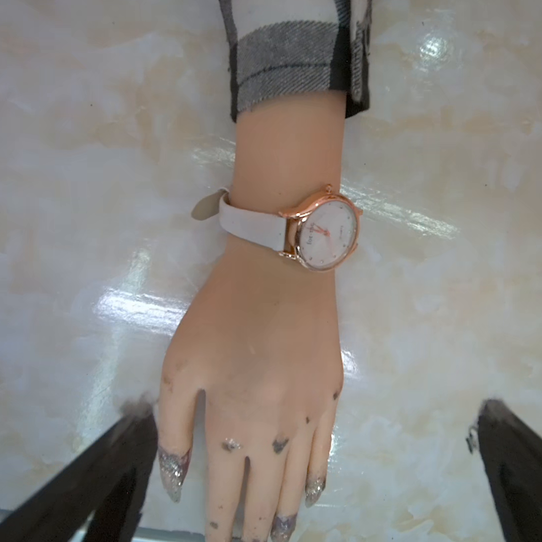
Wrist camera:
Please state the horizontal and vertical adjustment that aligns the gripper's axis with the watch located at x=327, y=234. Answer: 6 millimeters to the right, 34 millimeters up
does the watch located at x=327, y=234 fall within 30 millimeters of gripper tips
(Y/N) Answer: N
